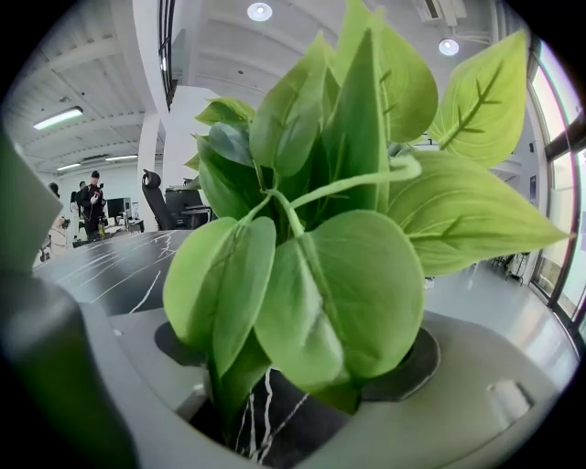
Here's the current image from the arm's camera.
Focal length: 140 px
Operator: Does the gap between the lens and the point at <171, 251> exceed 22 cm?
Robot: yes
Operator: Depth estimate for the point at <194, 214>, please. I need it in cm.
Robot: around 103.2 cm
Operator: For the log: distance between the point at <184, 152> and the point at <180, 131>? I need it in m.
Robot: around 0.529 m
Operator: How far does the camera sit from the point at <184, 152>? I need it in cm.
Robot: around 235.6 cm
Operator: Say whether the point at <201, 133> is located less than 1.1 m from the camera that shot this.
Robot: no
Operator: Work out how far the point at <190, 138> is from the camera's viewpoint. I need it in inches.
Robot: around 92.4 in
